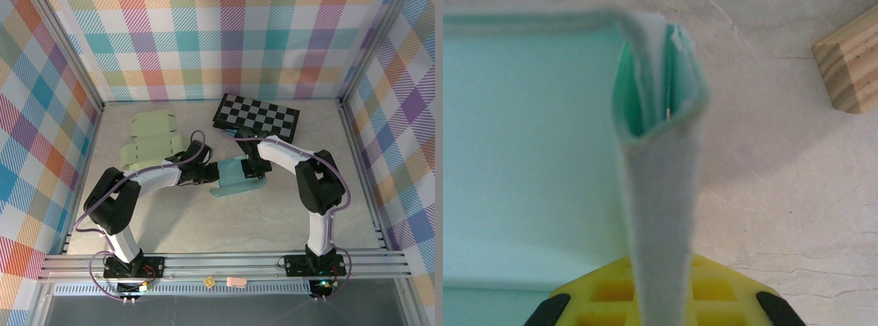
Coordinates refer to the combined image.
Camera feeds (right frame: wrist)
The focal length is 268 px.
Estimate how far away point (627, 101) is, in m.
0.095
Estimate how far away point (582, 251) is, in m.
0.125
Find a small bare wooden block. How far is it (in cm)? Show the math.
Pixel: (851, 65)
Opposite edges: (845, 24), (845, 111)
Apparent size = 111 - 24 = 87 px
Actual size ≈ 3.1 cm
Distance from the camera = focal length · actual size / apparent size = 268 · 3.1 / 87 = 9.5 cm
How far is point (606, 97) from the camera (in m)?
0.097
